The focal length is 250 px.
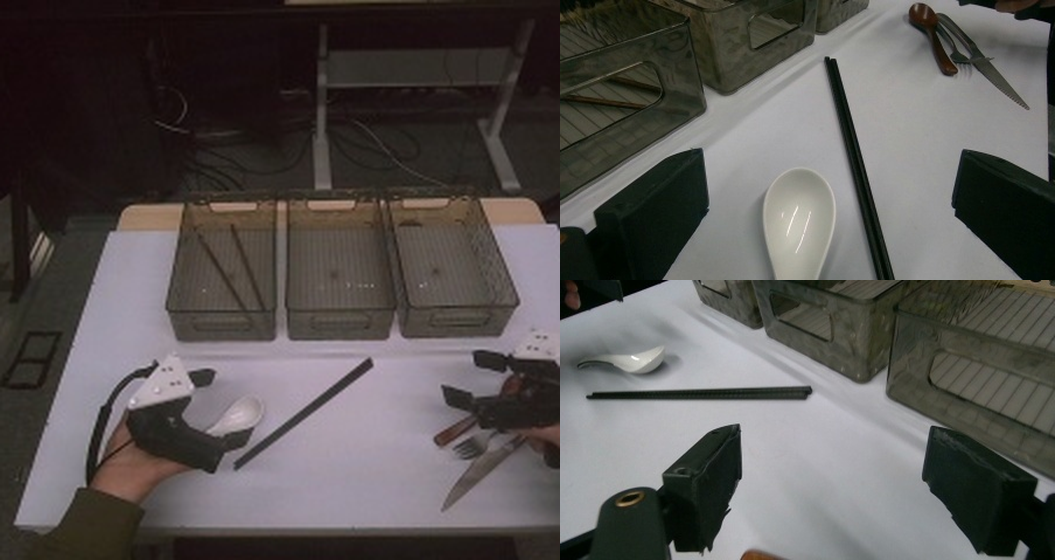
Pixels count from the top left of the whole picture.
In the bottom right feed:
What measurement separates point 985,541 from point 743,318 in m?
0.327

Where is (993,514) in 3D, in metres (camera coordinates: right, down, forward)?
(0.047, 0.024, 0.064)

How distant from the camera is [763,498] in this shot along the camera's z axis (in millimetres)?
171

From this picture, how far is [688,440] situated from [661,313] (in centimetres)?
29.0

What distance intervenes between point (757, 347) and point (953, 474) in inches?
10.22

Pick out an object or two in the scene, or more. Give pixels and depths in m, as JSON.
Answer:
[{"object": "white spoon", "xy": [627, 361], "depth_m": 0.292}]

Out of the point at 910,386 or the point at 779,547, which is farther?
the point at 910,386

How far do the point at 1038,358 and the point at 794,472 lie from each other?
15.0 cm

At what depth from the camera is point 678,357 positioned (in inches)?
11.97

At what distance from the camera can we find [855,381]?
232 millimetres

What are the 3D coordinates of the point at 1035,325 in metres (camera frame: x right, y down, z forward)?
(0.231, -0.095, 0.255)

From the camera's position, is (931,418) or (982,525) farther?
(931,418)

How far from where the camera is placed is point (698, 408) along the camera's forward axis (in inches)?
9.43

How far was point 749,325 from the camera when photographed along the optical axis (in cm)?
32.2

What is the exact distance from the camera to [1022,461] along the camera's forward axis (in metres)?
0.160

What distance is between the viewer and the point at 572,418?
0.844ft

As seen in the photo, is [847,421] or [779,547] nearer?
[779,547]

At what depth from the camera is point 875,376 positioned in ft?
0.770
